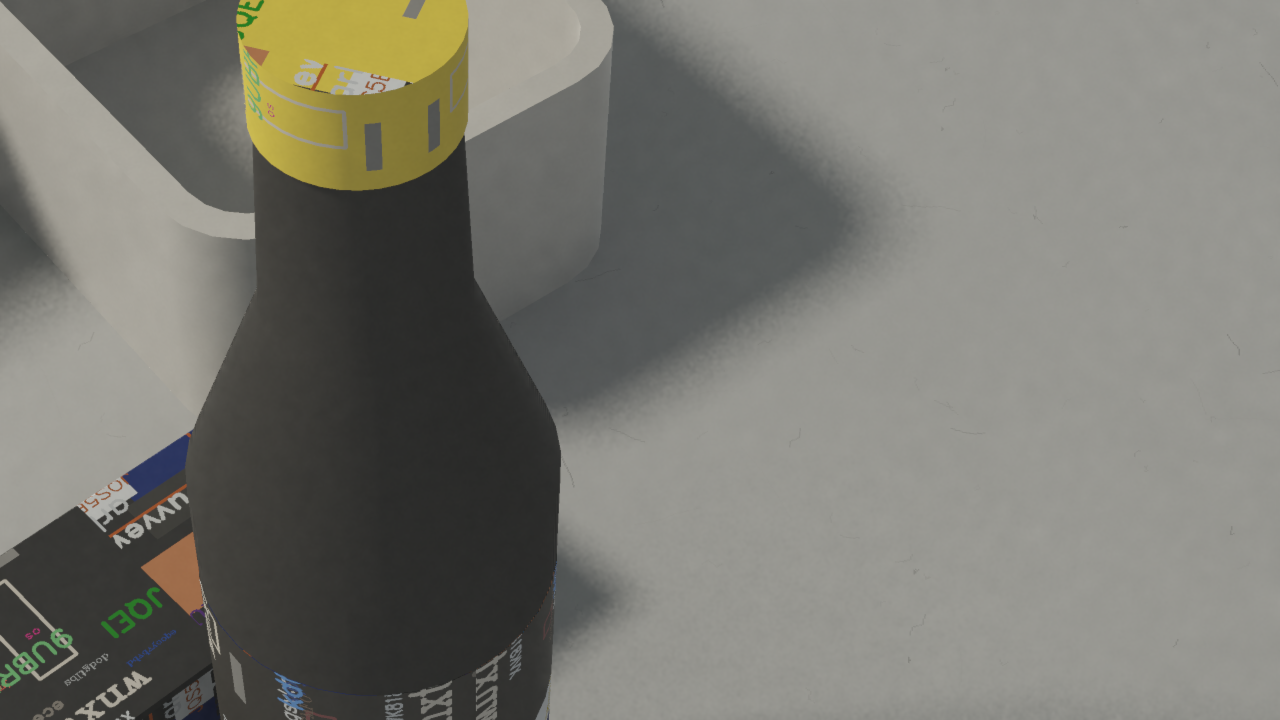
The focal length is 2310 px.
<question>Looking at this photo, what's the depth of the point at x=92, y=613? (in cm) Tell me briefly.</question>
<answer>About 46.5cm.</answer>
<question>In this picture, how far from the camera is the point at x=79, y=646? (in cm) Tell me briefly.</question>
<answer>That's 46.0cm.</answer>
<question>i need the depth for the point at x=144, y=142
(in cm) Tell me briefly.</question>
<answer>It's 60.5cm away.</answer>
